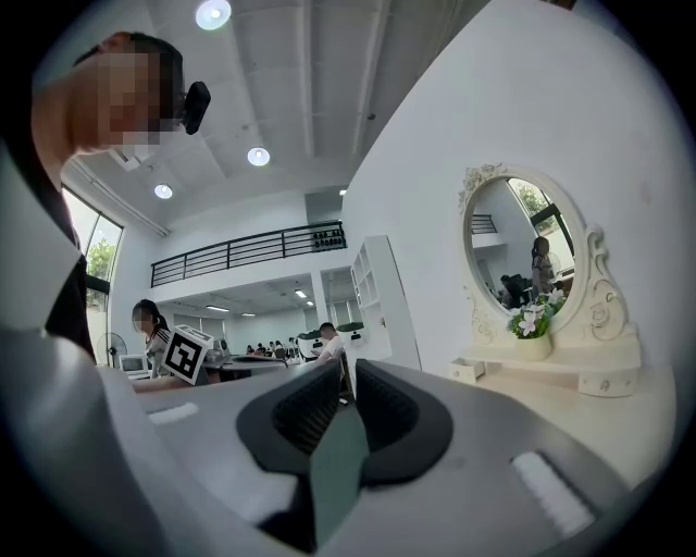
sensor-to-small drawer located at column 470, row 370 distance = 0.54 m
range to the spot at pixel column 384, row 268 = 1.57 m
front-most of the spot at pixel column 326, row 410, the spot at pixel column 252, row 213 = the spot at pixel column 326, row 410
distance between the spot at pixel column 337, row 240 and the small drawer located at column 470, row 370 = 3.99 m
the spot at pixel column 337, row 240 distance from viewpoint = 4.22 m
the spot at pixel column 369, row 141 range from camera = 4.19 m
camera range to the spot at pixel column 396, row 205 = 1.35 m
